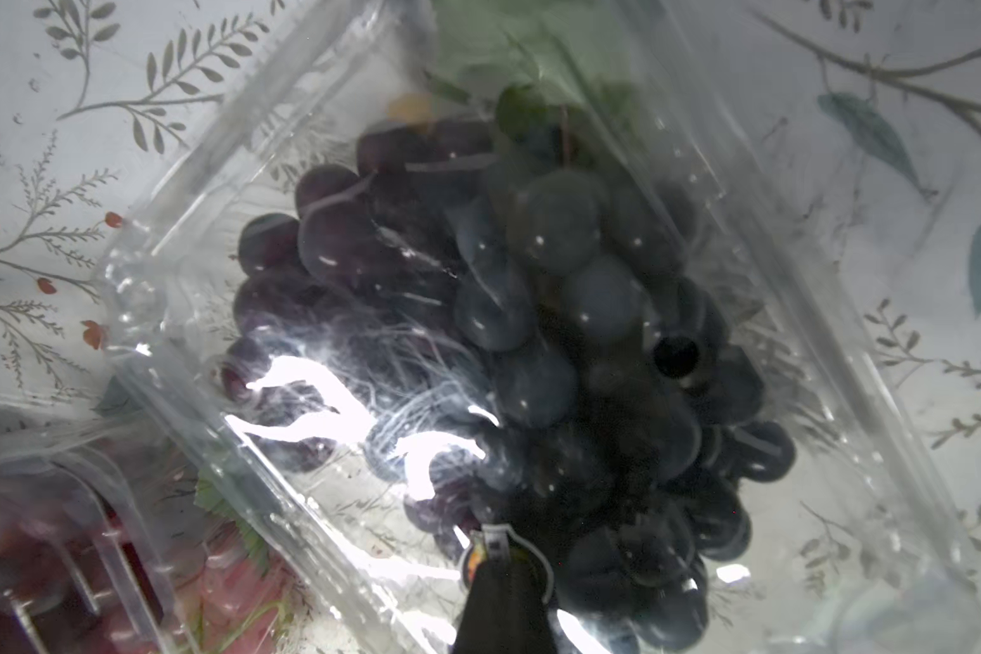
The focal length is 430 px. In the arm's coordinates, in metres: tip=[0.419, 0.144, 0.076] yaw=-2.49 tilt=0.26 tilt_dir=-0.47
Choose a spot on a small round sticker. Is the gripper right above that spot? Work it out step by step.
Small round sticker: pixel (473, 560)
Spot straight below the gripper: (533, 447)
Error right in the image ≈ -0.008 m
Error up in the image ≈ 0.007 m, after correcting for the viewing angle (in raw pixels, the point is below the landing spot)
Image right, in the arm's axes = (cos(yaw), sin(yaw)) = (cos(-2.49), sin(-2.49)) = (-0.795, -0.606)
Image up, in the arm's axes = (-sin(yaw), cos(yaw)) = (0.606, -0.795)
Move = error right × image right + error up × image up = -0.008 × (-0.795, -0.606) + 0.007 × (0.606, -0.795) = (0.011, -0.001) m
Target = tip + move = (0.419, 0.144) + (0.011, -0.001) = (0.430, 0.143) m
Distance to move = √(0.011² + (-0.001)²) = 0.011 m
Lined up (within 0.02 m)? 0.011 < 0.02, so yes
